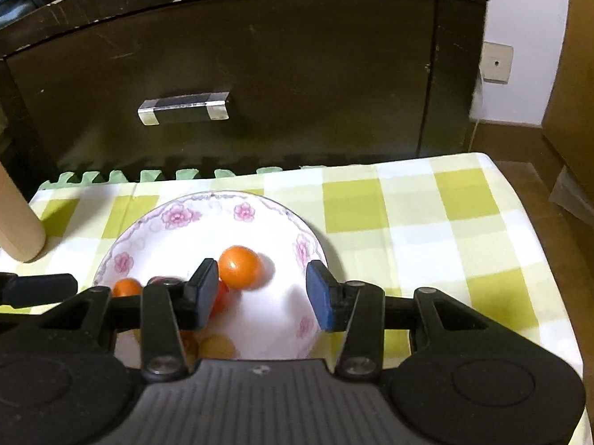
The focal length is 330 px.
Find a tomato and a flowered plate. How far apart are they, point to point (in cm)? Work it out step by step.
Tomato: at (239, 265), depth ~ 22.9 cm
Flowered plate: at (271, 321), depth ~ 22.1 cm
Offset across the image ~ 4.5 cm
Depth offset = 22.9 - 22.1 = 0.8 cm
Straight-line distance = sqrt(offset across the image**2 + depth offset**2) = sqrt(4.5**2 + 0.8**2) = 4.6 cm
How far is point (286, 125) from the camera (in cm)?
30.5
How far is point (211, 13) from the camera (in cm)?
23.8
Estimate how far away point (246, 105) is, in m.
0.295
